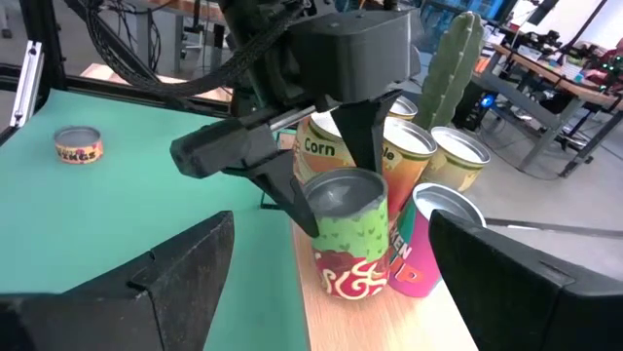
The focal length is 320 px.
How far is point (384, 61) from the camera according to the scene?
153mm

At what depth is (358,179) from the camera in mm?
254

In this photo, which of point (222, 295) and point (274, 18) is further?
point (222, 295)

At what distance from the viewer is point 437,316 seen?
278mm

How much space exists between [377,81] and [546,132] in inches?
136.02

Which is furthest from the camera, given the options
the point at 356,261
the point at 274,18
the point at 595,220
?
the point at 595,220

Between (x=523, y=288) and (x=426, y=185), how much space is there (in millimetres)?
226

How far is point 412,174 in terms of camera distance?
1.032 ft

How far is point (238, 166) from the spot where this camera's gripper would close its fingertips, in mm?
87

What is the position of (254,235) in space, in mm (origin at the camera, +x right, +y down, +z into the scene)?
(-83, 94, 477)

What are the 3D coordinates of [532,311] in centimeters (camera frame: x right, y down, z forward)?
(4.6, 2.8, 6.4)

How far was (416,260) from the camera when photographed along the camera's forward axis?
26.7 cm

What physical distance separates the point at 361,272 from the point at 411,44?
161 mm

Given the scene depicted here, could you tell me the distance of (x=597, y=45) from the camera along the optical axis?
124.83 inches

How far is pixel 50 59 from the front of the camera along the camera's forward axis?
0.577 m

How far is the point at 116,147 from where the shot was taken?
546 mm

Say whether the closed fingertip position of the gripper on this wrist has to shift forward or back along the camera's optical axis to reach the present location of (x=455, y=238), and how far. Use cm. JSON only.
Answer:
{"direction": "back", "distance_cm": 1.9}

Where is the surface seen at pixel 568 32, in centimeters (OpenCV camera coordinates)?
(280.2, -151.3, 338.6)

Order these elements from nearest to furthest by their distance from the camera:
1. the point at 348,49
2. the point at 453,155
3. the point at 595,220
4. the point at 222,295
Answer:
the point at 348,49, the point at 453,155, the point at 222,295, the point at 595,220

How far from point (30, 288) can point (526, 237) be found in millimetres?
2580

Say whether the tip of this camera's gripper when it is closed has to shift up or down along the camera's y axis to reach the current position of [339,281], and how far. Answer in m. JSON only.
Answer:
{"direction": "down", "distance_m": 0.065}

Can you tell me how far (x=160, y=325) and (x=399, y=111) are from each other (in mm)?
348

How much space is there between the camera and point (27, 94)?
1.769ft

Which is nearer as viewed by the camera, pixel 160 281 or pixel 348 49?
pixel 160 281

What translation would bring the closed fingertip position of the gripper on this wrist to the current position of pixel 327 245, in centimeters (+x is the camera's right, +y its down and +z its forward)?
(0.2, 3.4, 12.2)

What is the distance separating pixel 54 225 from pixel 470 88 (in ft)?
12.195
